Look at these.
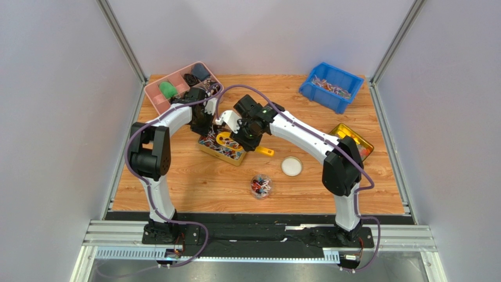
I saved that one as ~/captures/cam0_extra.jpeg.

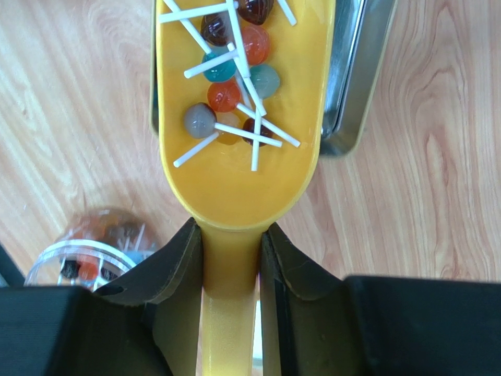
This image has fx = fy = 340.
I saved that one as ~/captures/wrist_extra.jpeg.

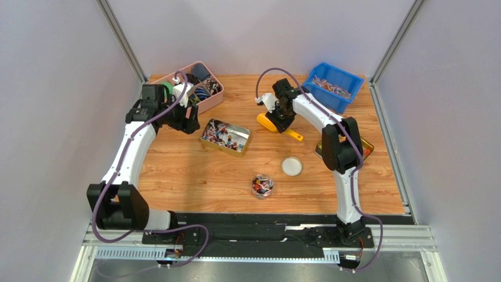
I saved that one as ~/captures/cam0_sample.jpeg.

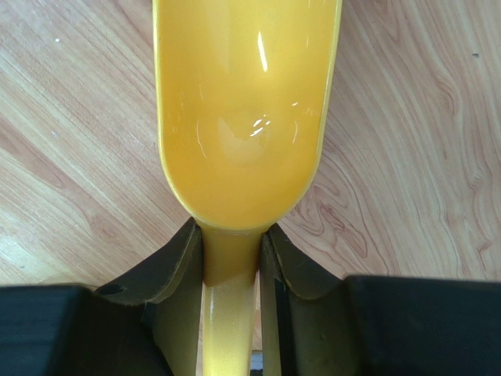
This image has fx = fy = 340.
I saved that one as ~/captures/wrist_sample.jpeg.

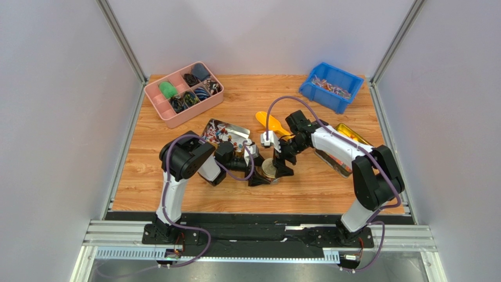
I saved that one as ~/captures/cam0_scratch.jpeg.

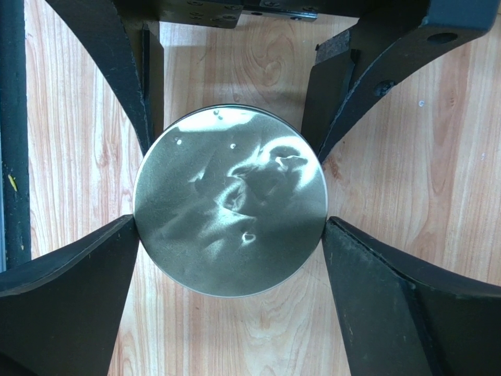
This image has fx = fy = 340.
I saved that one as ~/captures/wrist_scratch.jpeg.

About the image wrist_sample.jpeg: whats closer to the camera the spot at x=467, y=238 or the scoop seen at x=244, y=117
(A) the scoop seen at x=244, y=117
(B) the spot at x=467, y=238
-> A
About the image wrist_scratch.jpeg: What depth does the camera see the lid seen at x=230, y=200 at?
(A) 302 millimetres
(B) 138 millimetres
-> B
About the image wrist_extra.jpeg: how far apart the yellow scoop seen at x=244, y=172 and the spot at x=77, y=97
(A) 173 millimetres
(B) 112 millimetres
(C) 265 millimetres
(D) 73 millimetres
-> A
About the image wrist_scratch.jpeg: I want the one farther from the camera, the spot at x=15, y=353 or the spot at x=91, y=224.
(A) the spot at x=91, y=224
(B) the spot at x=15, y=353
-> A
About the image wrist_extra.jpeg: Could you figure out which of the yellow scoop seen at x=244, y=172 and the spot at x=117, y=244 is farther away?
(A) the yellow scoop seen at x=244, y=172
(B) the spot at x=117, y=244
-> B
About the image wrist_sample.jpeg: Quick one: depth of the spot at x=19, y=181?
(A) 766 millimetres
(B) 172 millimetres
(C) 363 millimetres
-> B
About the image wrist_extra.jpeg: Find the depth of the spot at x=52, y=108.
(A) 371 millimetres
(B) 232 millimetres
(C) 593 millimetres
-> B
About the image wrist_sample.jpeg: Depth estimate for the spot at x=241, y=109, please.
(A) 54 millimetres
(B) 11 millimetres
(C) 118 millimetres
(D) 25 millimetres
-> C
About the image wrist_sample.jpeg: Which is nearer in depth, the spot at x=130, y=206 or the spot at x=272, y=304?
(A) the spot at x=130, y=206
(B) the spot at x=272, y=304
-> B
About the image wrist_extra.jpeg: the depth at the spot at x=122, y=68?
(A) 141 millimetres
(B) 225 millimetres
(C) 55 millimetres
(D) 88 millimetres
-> B
